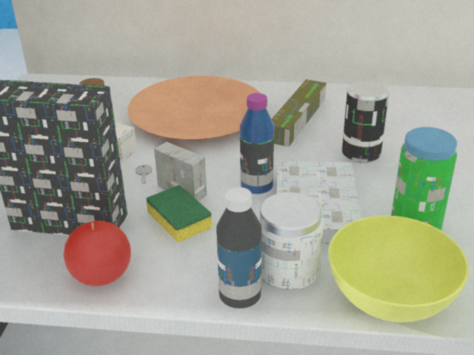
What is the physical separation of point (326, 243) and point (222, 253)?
196 millimetres

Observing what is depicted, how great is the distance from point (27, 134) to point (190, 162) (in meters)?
0.23

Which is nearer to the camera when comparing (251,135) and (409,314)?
(409,314)

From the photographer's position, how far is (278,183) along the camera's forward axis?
95.5 cm

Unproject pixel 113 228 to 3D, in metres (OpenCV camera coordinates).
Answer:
(-0.156, 0.064, 0.798)

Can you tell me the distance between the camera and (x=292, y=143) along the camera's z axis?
3.627 ft

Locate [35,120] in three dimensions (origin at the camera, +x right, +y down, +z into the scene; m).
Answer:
(-0.254, -0.072, 0.799)

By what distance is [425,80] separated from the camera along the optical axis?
52.19 inches

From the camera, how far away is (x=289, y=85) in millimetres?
1298

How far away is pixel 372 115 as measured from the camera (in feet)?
3.26

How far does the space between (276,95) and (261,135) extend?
0.36 m

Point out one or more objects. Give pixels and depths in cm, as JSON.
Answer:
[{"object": "bottle", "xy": [239, 251], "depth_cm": 72.5}, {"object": "box", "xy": [298, 111], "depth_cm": 112.6}]

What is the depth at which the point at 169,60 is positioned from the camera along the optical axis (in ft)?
4.47

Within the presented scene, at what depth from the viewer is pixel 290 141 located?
1095 millimetres

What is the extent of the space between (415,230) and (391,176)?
0.693 ft

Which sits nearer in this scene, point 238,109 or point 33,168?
point 33,168

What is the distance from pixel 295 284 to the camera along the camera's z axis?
2.591 ft

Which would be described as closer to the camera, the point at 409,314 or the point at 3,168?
the point at 409,314
